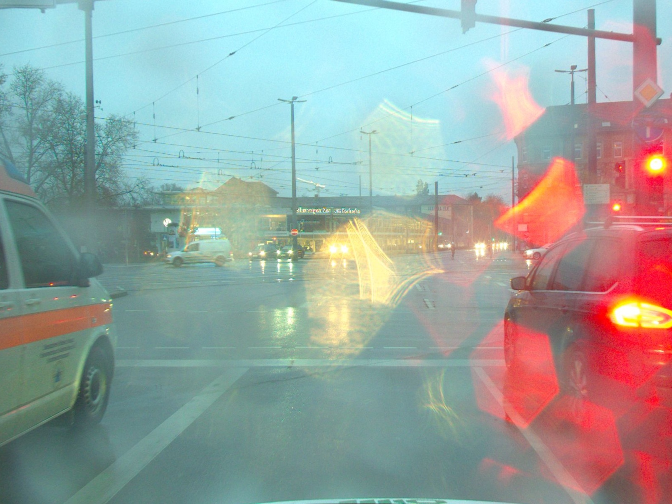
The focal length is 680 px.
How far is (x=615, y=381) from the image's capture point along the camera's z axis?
501 centimetres

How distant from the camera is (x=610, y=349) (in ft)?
16.4

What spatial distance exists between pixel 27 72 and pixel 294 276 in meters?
48.6

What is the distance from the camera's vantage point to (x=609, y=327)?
5062 mm

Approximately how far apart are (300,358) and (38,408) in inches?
204

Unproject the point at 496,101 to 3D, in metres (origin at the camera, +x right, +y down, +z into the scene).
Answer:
(3.19, -2.84, 13.36)

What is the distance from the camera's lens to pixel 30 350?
4.52 meters

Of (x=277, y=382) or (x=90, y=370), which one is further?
(x=277, y=382)

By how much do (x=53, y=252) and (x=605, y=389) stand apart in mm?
4155

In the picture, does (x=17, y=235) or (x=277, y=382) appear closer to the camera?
(x=17, y=235)

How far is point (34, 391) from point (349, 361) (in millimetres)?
5132

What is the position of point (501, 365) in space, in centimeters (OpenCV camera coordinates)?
(222, 145, 903)

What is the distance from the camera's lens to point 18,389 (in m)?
4.29

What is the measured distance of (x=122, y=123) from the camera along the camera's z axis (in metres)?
13.0

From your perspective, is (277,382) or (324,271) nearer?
(277,382)

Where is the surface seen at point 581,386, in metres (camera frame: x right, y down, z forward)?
(1.87, 0.97, 5.11)

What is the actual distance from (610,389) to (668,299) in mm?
786

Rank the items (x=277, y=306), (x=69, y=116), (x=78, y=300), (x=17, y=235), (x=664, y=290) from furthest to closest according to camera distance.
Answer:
(x=277, y=306), (x=69, y=116), (x=78, y=300), (x=664, y=290), (x=17, y=235)

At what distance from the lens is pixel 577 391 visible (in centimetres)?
508

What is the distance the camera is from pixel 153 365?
8790 millimetres

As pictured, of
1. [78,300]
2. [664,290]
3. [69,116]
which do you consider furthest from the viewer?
[69,116]

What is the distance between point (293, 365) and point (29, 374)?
469 cm

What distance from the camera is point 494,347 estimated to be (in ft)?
34.4
